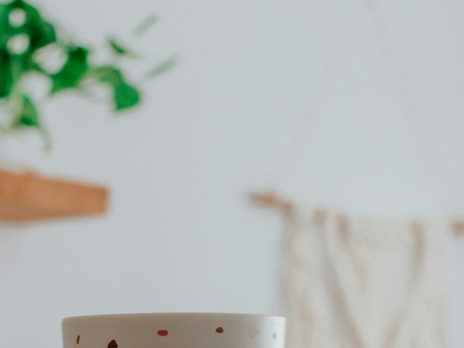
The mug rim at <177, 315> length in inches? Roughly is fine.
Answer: Around 3 inches, longest side.
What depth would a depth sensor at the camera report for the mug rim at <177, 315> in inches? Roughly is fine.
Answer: It's 18 inches away.
